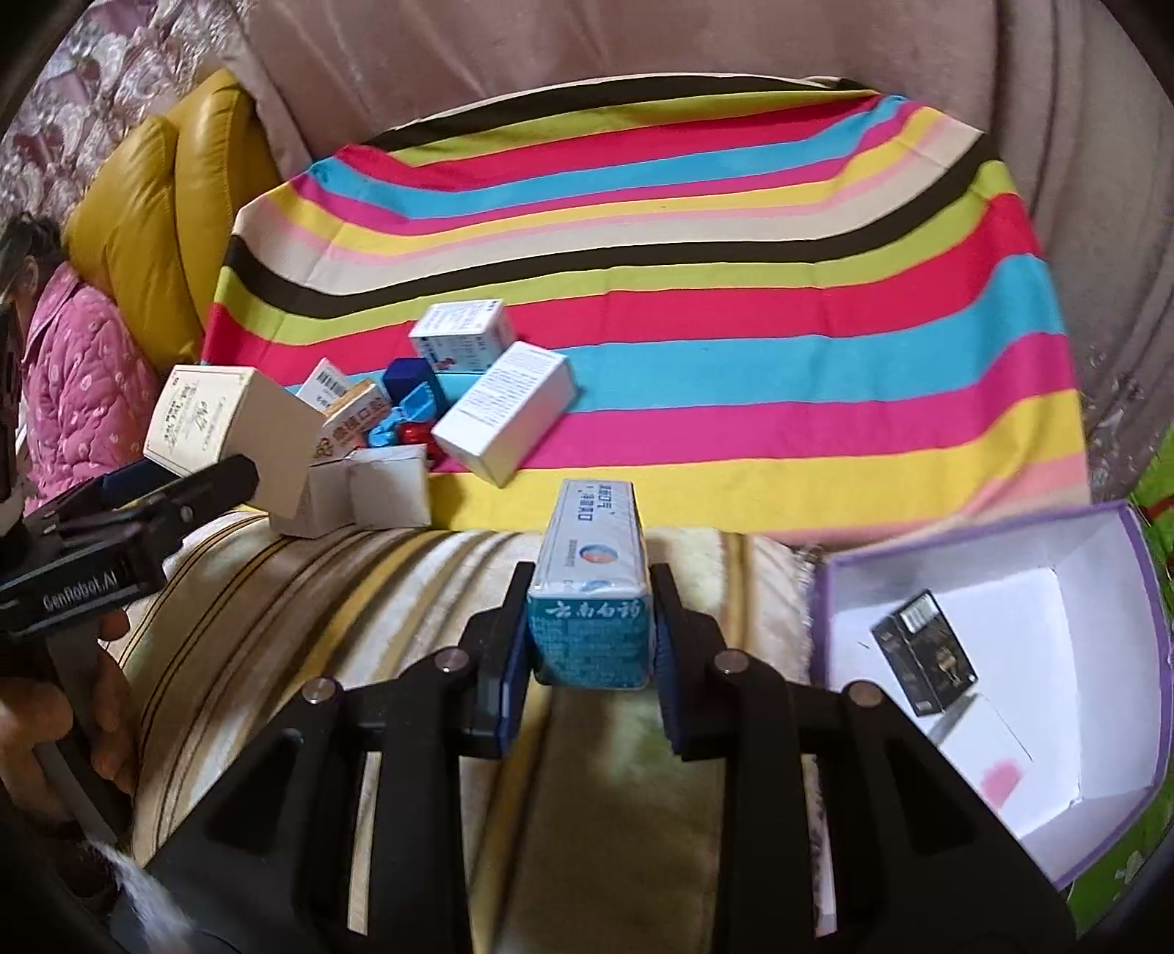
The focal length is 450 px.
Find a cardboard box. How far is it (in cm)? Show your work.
Location: (515, 402)
Opposite edges: (476, 381), (543, 435)
Size in the image = √((543 - 476)² + (435 - 381)²) = 86 px
Actual size ≈ 5.1 cm
Depth = focal length · actual size / size in the image = 450 · 5.1 / 86 = 26.7 cm
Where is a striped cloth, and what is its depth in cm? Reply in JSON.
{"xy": [797, 299], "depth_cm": 31.4}
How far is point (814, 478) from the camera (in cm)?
22.5
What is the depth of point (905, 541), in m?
0.191
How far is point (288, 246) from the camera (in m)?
0.431
